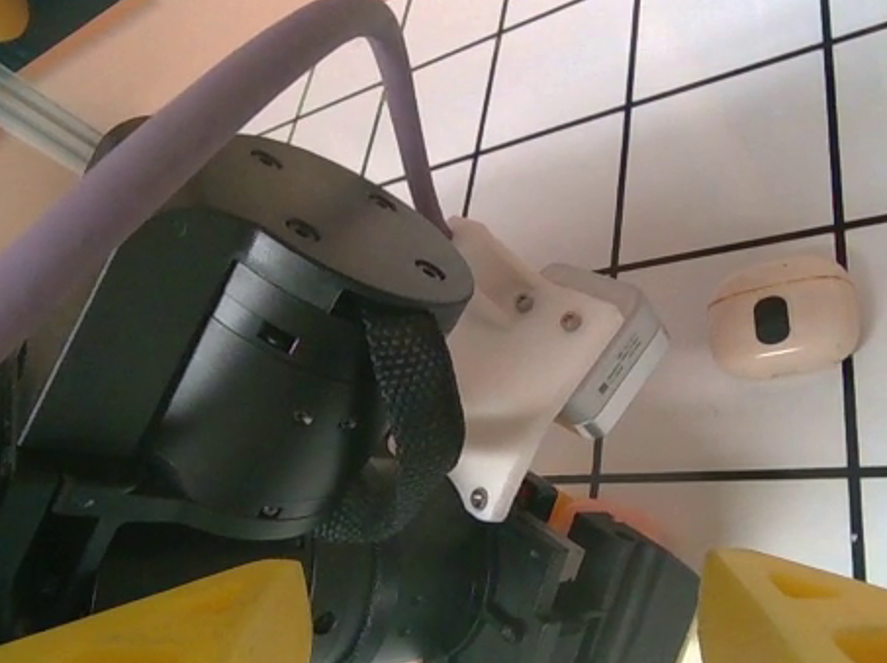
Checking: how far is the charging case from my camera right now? 27.9 cm
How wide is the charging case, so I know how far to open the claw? 5.2 cm
